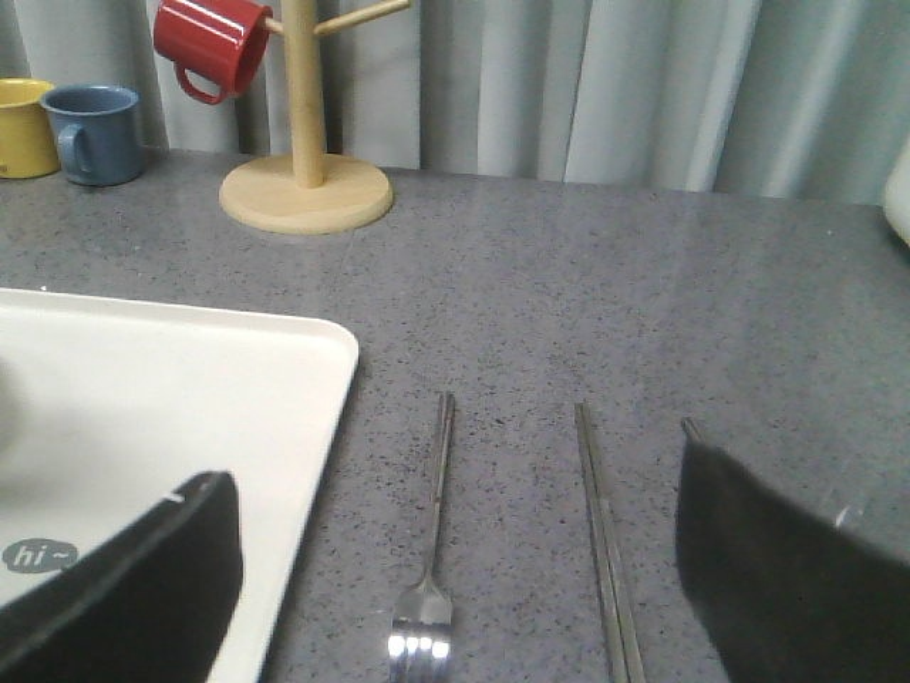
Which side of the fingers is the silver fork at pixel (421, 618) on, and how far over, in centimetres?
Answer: 1.6 left
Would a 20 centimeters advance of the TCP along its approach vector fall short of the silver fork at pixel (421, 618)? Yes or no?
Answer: no
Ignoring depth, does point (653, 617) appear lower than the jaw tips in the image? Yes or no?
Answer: yes
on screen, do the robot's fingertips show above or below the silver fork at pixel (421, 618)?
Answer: above
